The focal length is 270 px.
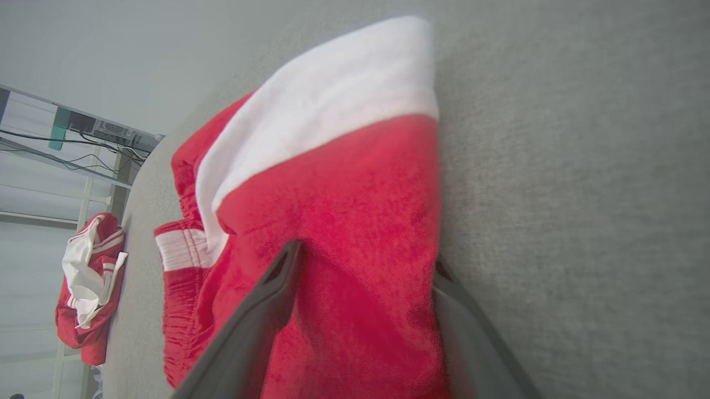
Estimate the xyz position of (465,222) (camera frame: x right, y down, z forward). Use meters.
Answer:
(0.037, 0.008, 0.092)

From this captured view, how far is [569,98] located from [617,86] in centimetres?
1.2

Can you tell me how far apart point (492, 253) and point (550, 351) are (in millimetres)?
28

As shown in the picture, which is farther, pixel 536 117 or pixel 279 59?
pixel 279 59

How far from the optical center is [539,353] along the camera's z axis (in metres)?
0.07

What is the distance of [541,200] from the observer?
80 millimetres

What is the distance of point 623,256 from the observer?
66mm

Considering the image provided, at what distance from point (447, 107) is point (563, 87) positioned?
3.7cm

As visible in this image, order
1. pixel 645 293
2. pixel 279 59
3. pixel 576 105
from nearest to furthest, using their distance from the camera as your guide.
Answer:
pixel 645 293 → pixel 576 105 → pixel 279 59

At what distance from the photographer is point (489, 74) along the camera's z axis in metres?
0.10

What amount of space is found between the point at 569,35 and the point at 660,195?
0.06 metres

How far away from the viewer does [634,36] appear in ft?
0.25

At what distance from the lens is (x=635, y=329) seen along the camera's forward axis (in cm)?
6.1

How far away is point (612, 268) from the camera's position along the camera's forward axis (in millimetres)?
67

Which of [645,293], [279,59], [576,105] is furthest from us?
[279,59]

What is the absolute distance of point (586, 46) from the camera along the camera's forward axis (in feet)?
0.28

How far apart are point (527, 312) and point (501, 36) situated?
99 millimetres

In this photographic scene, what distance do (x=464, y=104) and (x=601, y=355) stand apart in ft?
0.28

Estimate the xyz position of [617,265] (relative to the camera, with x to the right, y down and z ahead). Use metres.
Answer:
(0.065, 0.017, 0.066)

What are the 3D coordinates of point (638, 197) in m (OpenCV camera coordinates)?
(0.072, 0.000, 0.067)

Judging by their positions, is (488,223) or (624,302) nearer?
(624,302)

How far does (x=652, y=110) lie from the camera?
0.231 feet
